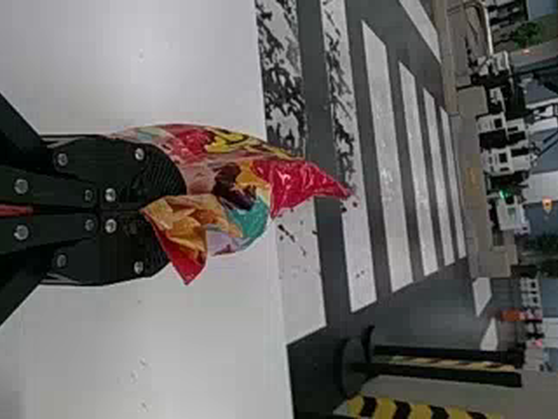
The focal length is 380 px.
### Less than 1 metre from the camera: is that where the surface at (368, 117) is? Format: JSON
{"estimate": false}

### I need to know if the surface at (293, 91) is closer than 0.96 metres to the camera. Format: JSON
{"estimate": false}

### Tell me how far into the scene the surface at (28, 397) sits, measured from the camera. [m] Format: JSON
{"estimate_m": 0.27}

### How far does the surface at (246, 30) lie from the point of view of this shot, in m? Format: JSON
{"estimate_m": 0.53}

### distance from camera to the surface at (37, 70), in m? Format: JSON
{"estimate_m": 0.30}

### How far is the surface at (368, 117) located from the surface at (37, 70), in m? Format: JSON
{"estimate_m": 2.87}

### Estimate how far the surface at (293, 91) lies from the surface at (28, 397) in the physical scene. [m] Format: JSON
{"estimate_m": 1.98}

